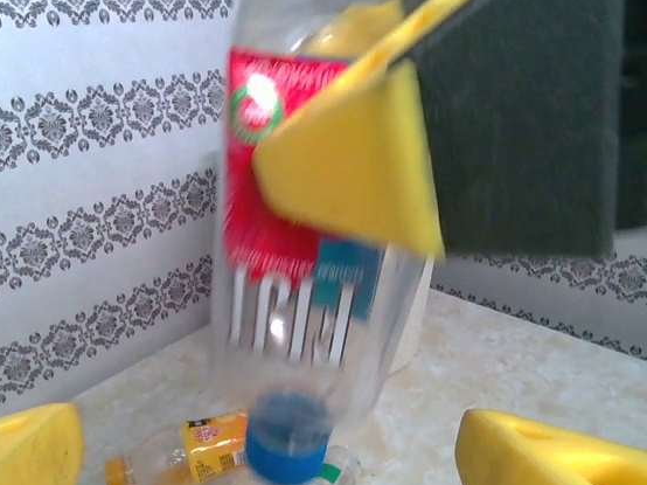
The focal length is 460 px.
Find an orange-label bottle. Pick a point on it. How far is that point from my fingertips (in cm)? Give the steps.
Where the fingertips would meet: at (269, 429), depth ≈ 9.4 cm
Orange-label bottle: at (206, 443), depth ≈ 44.9 cm
Ahead = object depth - fingertip depth = 44.9 - 9.4 = 35.5 cm
Right of the fingertips ≈ -5.9 cm
Down from the fingertips ≈ 14.3 cm
Total distance = √(ahead² + right² + down²) = √(35.5² + (-5.9)² + 14.3²) = 38.7 cm
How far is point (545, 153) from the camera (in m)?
0.08
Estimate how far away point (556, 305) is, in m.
0.71
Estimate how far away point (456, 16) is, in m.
0.07
